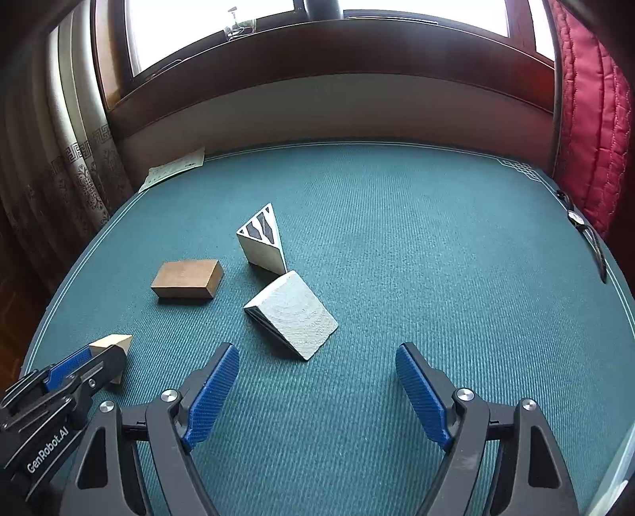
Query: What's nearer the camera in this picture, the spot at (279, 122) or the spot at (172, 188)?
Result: spot at (172, 188)
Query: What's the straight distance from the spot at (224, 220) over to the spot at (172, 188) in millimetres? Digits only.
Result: 192
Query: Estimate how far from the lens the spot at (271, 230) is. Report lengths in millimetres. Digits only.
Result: 164
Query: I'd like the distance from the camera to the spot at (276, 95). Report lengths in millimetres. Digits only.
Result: 350
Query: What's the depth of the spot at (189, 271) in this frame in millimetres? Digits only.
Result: 169
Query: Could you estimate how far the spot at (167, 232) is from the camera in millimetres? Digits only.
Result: 241
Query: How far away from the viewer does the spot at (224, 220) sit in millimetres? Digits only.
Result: 236
